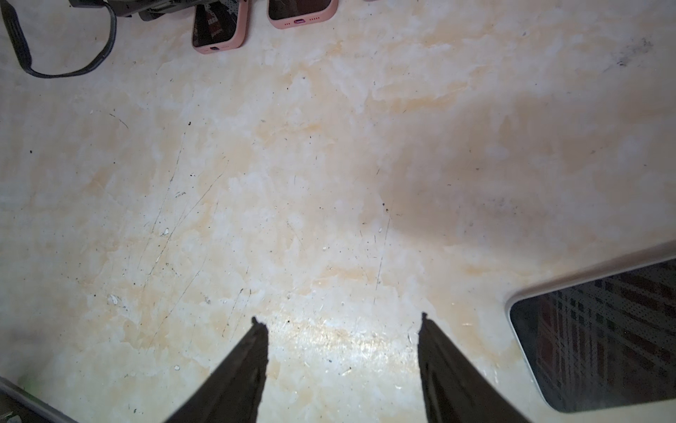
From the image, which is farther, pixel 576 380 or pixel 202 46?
pixel 202 46

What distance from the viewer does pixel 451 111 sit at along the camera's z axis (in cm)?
19.0

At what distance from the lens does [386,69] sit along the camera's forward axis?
0.208 m

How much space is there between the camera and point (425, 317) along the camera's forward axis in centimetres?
18.6

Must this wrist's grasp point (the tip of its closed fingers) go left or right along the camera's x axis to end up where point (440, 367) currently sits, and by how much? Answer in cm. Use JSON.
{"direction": "right", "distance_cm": 3.2}

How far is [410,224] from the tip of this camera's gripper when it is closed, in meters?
0.120

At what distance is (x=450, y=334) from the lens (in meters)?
0.180

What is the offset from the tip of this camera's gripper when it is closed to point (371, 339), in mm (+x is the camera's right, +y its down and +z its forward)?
(25, 54, 104)

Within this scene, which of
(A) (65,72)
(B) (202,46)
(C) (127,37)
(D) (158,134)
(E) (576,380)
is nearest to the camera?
(E) (576,380)

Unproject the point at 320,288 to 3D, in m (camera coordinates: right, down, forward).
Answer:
(-0.020, 0.069, 0.214)

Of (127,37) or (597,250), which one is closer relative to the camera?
(597,250)

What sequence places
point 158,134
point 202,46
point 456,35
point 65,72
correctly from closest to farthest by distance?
1. point 456,35
2. point 202,46
3. point 158,134
4. point 65,72

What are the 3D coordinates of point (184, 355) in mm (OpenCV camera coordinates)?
(-173, 153, 258)

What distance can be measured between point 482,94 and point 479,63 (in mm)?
24

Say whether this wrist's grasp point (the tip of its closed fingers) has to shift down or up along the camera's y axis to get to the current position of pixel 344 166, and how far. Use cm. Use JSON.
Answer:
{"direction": "up", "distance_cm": 8.4}

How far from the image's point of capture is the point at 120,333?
291 millimetres

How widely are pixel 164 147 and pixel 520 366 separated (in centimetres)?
40.1

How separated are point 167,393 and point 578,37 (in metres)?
0.485

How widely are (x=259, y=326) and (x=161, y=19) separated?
15.58 inches

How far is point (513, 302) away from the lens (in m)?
0.168

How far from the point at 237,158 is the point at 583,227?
0.975 feet

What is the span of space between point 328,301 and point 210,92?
9.88 inches

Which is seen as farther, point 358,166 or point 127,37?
point 127,37

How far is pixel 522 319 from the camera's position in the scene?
0.531ft

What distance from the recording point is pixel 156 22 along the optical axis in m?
0.304

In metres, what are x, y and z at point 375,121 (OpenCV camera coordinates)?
(0.029, -0.070, 0.208)

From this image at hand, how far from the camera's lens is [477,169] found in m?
0.182
